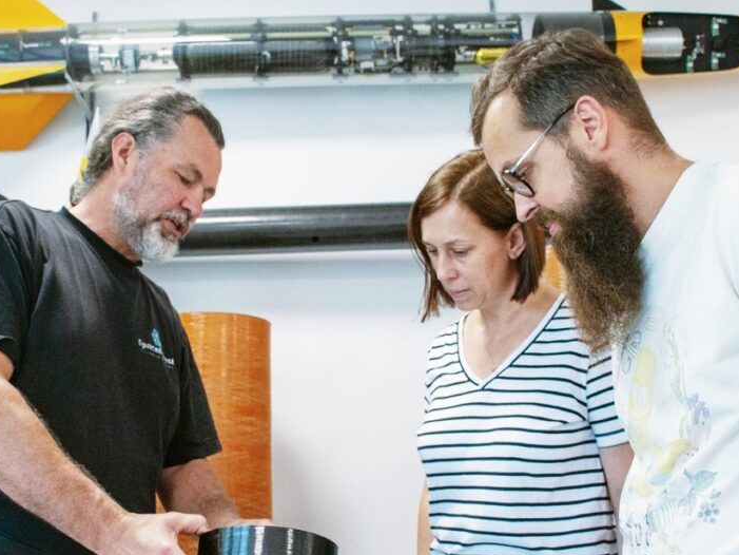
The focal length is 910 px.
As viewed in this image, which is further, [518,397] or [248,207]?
[248,207]

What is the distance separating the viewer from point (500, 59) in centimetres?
127

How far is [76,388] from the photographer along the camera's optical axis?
1394 millimetres

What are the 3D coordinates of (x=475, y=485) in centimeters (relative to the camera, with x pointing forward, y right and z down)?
(148, 17, 34)

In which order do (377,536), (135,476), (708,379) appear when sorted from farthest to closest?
(377,536) → (135,476) → (708,379)

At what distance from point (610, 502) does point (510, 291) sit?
412 millimetres

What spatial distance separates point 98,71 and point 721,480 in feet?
7.41

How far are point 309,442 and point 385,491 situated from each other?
259 millimetres

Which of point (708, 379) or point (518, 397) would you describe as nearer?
point (708, 379)

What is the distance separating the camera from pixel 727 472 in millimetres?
925

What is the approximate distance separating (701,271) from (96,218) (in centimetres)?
110

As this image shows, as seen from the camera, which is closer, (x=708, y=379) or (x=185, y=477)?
(x=708, y=379)

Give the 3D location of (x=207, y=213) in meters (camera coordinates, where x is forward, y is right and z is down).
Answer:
(2.63, -0.47, -0.18)

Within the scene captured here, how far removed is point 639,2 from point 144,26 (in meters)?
1.57

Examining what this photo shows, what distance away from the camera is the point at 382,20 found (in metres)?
2.69

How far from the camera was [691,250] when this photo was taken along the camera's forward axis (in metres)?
1.04

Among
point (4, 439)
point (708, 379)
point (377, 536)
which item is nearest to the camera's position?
point (708, 379)

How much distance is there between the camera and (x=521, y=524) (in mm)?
1423

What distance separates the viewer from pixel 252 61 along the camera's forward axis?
269 cm

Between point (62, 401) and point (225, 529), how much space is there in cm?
37

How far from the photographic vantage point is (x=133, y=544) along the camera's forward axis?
1128 millimetres

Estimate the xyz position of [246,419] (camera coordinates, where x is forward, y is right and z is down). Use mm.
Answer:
(2287, -311, 358)

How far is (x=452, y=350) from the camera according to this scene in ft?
5.52
